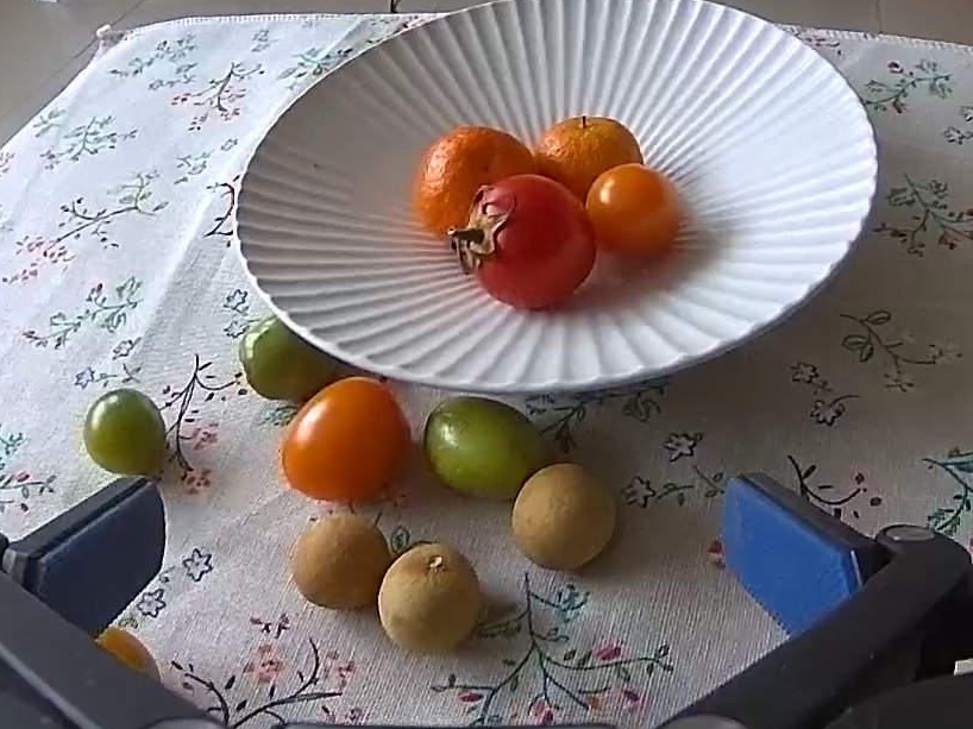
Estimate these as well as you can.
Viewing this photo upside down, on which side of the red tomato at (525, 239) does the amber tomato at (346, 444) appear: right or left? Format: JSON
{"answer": "right"}
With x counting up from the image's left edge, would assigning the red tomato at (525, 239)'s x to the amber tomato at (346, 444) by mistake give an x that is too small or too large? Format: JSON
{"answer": "too large"}
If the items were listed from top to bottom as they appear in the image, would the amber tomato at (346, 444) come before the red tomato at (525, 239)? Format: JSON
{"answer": "no"}
